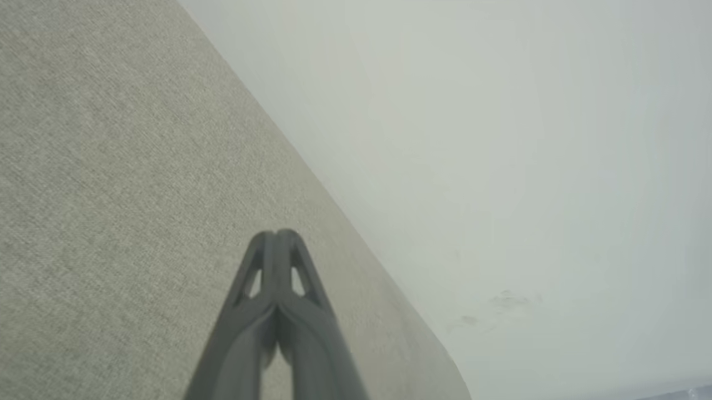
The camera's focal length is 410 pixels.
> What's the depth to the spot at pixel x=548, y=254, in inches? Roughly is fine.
Relative to the camera, the spot at pixel x=548, y=254 sits at a depth of 33 in.
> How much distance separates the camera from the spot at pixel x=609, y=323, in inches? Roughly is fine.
The distance from the camera to the spot at pixel x=609, y=323 is 38 in.
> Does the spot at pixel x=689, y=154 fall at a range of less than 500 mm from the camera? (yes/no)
No.
